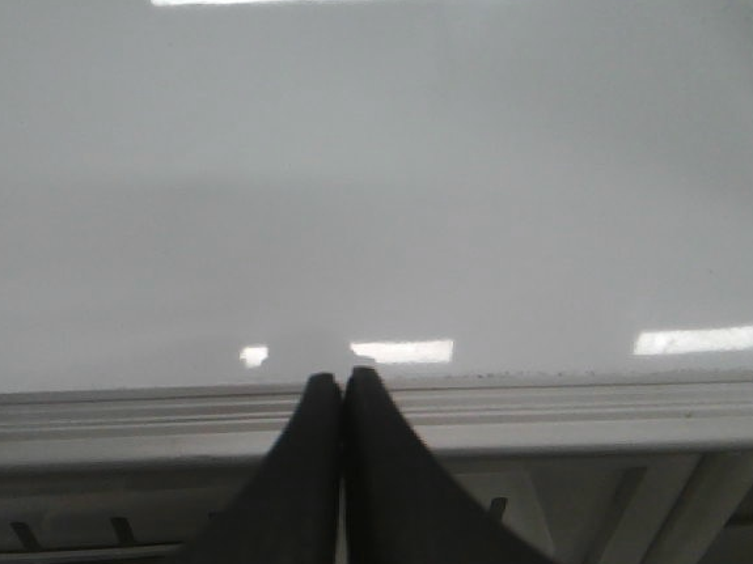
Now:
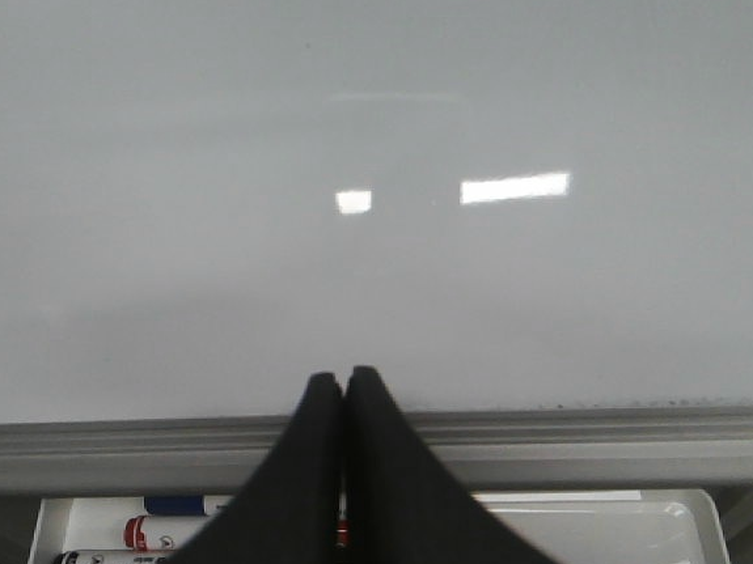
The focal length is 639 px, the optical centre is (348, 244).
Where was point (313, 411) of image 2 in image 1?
on the gripper
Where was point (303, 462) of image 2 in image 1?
on the gripper
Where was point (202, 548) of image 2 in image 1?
on the gripper
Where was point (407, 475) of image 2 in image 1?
on the gripper
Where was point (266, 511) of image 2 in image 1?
on the gripper
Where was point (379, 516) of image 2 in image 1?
on the gripper
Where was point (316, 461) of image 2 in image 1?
on the gripper
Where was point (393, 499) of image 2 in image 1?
on the gripper
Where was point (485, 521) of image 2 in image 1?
on the gripper
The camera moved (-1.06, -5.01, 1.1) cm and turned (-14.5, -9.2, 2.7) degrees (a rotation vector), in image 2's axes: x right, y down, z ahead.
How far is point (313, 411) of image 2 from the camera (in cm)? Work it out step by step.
Match in image 1: it moves with the camera, so can't triangulate
Depth: about 9.6 cm
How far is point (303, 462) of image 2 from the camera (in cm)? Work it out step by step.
Match in image 1: it moves with the camera, so can't triangulate
Depth: about 8.2 cm
